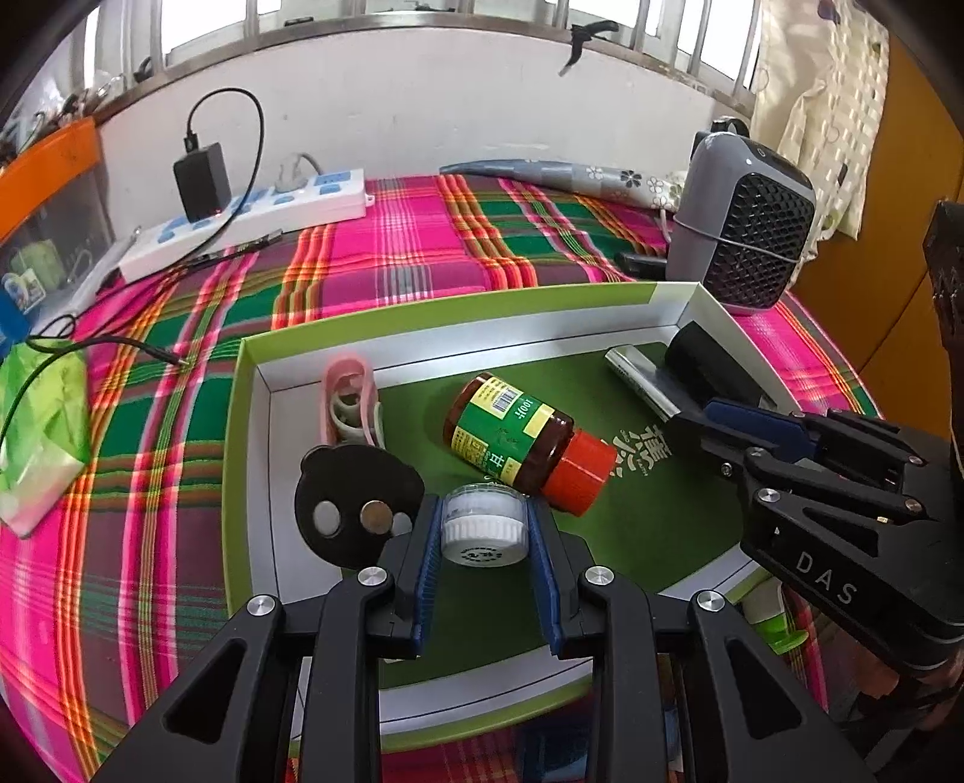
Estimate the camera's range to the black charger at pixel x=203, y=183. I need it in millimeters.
207 mm.
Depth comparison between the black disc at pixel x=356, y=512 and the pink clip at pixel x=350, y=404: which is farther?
The pink clip.
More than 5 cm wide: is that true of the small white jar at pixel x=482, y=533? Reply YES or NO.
NO.
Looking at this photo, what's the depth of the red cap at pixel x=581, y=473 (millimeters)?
115 mm.
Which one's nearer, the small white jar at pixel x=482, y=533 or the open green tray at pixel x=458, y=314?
The small white jar.
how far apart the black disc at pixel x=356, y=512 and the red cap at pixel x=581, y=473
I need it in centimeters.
7 cm.
